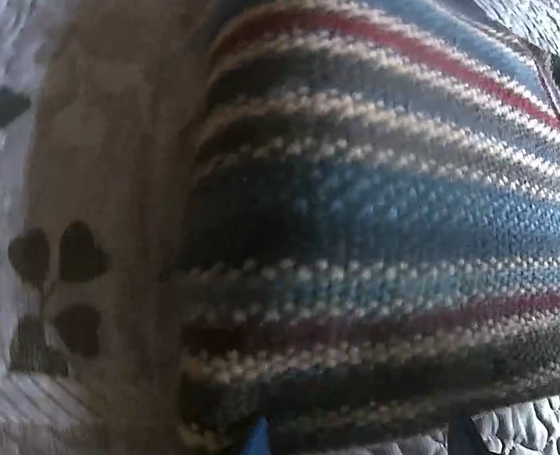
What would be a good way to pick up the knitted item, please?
Pinch a fold gently, without snagging the yarn.
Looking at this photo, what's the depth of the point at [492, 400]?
The point at [492, 400] sits about 4.6 in away.
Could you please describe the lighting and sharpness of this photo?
The photo is rather dim and somewhat blurry, especially towards the left side.
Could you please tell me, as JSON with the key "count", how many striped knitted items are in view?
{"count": 1}
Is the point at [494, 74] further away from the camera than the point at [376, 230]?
yep
